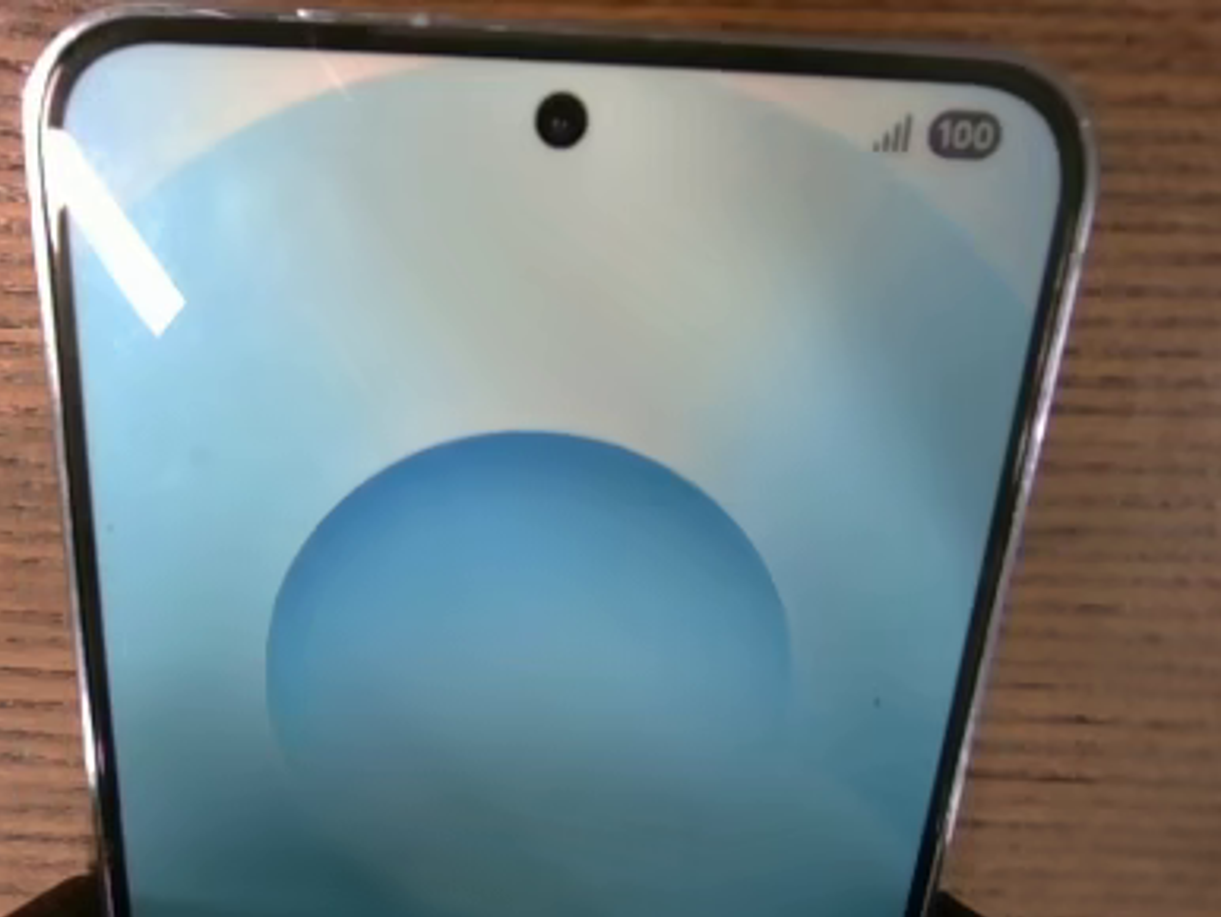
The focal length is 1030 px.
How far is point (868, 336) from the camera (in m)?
0.071
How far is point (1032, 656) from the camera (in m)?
0.089
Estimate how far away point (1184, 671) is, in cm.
9.0
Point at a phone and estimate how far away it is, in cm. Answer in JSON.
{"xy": [558, 317], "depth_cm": 7.1}
